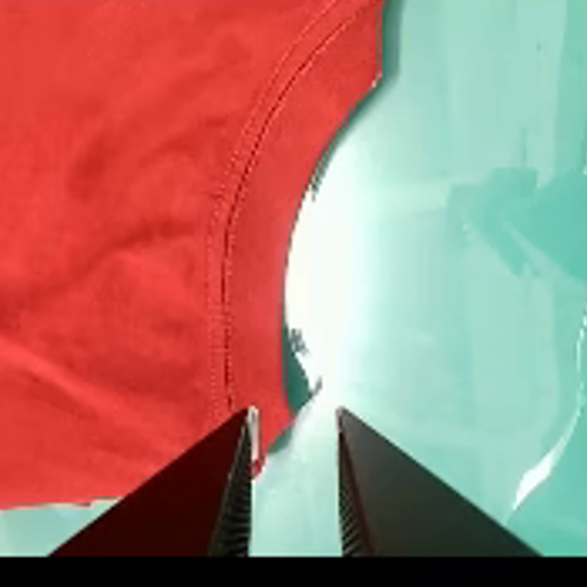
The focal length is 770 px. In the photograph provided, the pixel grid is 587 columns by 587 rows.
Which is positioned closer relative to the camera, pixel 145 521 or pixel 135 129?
pixel 145 521

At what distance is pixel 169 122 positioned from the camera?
0.999 feet

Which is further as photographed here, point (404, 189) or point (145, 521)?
point (404, 189)

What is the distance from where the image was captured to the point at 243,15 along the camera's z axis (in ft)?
0.931

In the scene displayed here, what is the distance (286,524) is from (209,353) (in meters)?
0.092

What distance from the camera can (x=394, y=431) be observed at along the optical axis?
0.322 meters

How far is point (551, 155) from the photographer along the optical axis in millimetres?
274

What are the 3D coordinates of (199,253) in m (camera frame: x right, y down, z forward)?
(-0.039, -0.017, 0.315)

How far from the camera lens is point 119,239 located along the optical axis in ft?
1.063

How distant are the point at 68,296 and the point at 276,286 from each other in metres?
0.096

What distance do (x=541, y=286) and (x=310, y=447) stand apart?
0.390ft

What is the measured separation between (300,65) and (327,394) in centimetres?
13.3

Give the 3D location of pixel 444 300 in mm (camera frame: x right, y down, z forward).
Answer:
(58, 3, 301)

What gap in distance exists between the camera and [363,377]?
0.319 metres

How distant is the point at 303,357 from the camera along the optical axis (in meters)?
0.324

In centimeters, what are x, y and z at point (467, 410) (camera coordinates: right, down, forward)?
(7.0, 4.7, 31.0)

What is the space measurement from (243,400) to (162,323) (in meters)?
0.048

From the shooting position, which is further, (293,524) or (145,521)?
(293,524)

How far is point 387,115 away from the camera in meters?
0.288

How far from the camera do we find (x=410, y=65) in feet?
0.922

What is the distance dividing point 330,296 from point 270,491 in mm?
99
